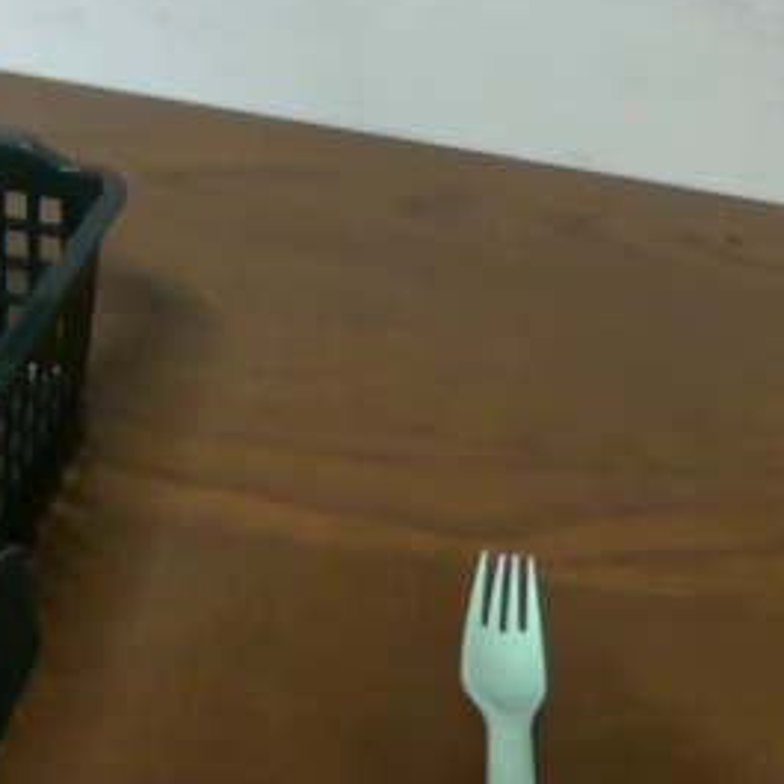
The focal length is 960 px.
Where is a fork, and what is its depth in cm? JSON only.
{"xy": [504, 667], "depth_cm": 28.7}
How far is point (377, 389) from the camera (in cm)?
39.4
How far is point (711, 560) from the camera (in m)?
0.345
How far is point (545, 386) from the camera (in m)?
0.417
